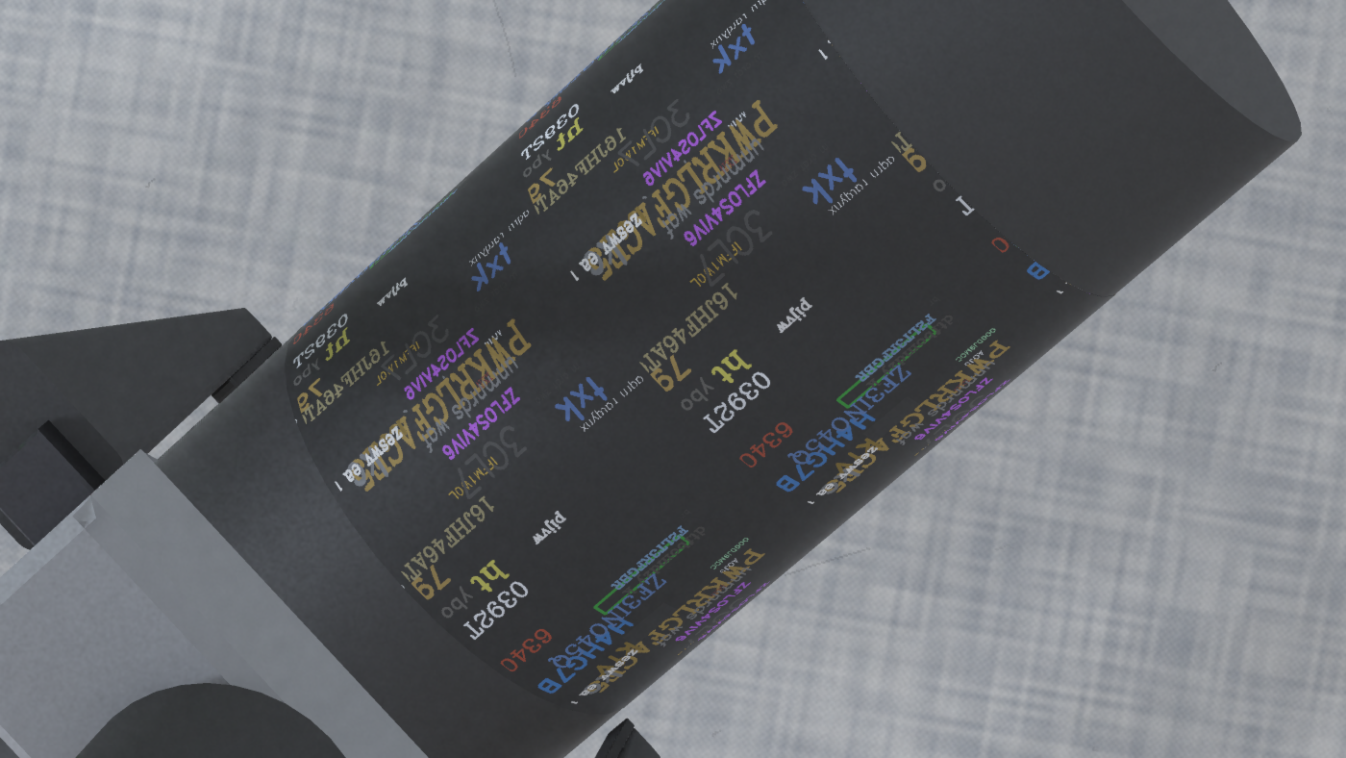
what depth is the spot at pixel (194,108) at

0.88 m.

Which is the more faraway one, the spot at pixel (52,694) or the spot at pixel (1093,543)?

The spot at pixel (1093,543).

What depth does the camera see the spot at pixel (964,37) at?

0.63 m.

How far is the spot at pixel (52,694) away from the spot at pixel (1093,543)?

0.36 m.

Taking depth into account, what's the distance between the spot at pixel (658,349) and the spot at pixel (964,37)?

0.07 m.

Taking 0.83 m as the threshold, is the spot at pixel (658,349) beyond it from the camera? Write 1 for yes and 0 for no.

0

